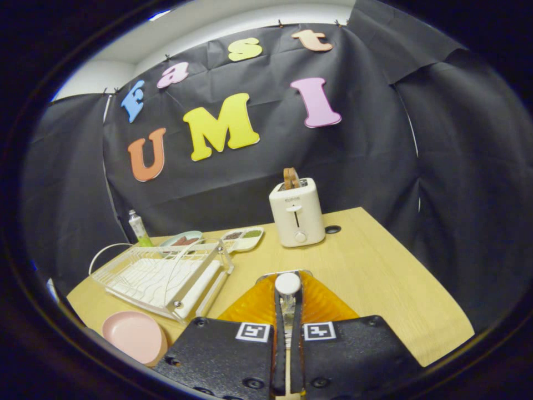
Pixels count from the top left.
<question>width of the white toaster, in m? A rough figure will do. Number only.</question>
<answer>0.11</answer>
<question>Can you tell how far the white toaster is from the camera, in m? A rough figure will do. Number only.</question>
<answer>0.40</answer>
